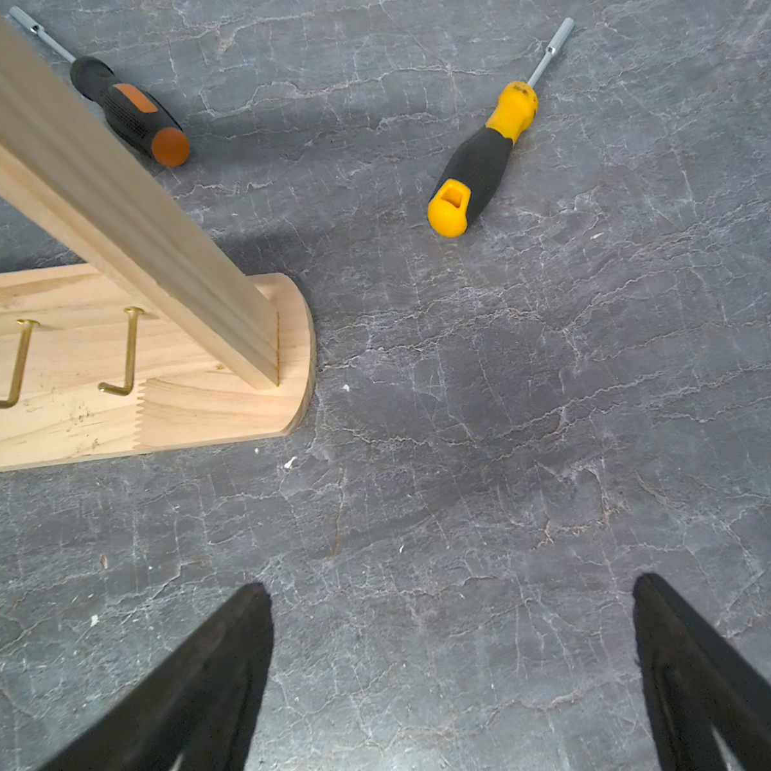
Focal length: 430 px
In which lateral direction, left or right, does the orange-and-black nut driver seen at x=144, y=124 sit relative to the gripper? left
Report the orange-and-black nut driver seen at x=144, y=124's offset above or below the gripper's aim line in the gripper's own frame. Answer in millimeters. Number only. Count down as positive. -97
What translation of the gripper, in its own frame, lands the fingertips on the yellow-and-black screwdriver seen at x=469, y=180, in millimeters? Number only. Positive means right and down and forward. [+10, -69, +215]
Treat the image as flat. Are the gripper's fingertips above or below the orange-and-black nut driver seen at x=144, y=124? Below
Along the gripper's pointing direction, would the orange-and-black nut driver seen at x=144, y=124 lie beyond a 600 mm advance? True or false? False
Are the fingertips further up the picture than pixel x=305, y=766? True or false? True
